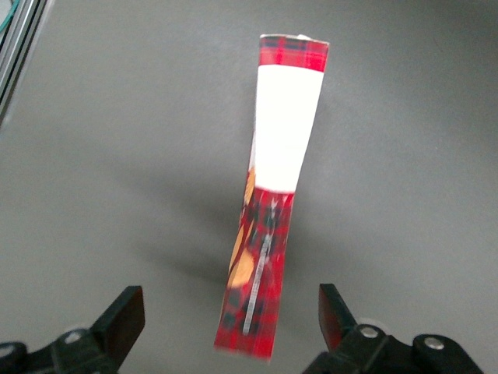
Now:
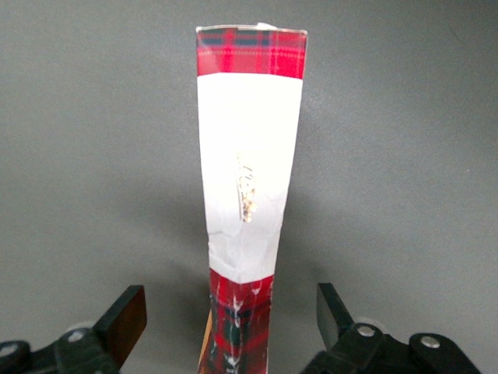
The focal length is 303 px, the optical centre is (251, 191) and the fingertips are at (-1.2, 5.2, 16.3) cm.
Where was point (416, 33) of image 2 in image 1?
[408, 40]
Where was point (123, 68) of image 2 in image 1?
[183, 49]
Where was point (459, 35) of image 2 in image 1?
[440, 45]
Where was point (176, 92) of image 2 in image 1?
[223, 72]
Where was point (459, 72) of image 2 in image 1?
[437, 73]
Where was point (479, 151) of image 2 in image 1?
[445, 134]
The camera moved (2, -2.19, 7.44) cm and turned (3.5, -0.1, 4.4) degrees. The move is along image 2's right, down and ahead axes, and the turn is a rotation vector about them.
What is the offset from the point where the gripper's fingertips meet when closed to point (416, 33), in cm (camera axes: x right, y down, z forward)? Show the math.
In image 1: (408, 40)
Lens distortion: small
With the camera's turn undone = (408, 40) rotated by (-3.5, 0.1, -4.4) degrees = (393, 51)
Parallax in x = 393 - 416 = -23 px
Pixels from centre = 393 - 251 = 142 px
Depth = (focal length * move right - pixels from centre * move ahead) / parallax = (303 * 2 - 142 * 7.44) / (-23) = (606 - 1056.48) / (-23) = -450.48 / (-23) = 19.6 cm
Right of the camera ~ 10.8 cm
Down from the camera ~ -10.3 cm
Offset = (right, down, depth) - fingertips = (10.8, -10.3, 19.6) - (-1.2, 5.2, 16.3) = (12.0, -15.5, 3.3) cm
Would the fingertips close on that exact spot? no
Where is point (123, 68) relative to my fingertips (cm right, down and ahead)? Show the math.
In image 1: (183, 49)
Lens distortion: small
With the camera's turn undone = (183, 49) rotated by (-3.5, 0.1, -4.4) degrees = (176, 76)
Parallax in x = 176 - 123 = 53 px
Pixels from centre = 176 - 251 = -75 px
Depth = (focal length * move right - pixels from centre * move ahead) / parallax = (303 * 2 - (-75) * 7.44) / 53 = (606 - (-558)) / 53 = 1164 / 53 = 22.0 cm
Right of the camera = (x - centre x) * depth / focal length = (123 - 251) * 22.0 / 303 = -9.3 cm
Down from the camera = (y - centre y) * depth / focal length = (68 - 191) * 22.0 / 303 = -8.9 cm
Offset = (right, down, depth) - fingertips = (-9.3, -8.9, 22.0) - (-1.2, 5.2, 16.3) = (-8.1, -14.1, 5.7) cm
Would the fingertips close on that exact spot? no
